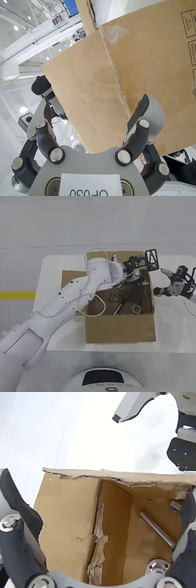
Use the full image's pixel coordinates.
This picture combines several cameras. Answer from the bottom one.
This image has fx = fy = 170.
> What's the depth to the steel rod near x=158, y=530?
13.7 inches
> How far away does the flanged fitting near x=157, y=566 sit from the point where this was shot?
13.3 inches
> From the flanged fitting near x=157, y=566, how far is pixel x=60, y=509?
8.4 inches
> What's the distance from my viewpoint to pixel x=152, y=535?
14.3 inches
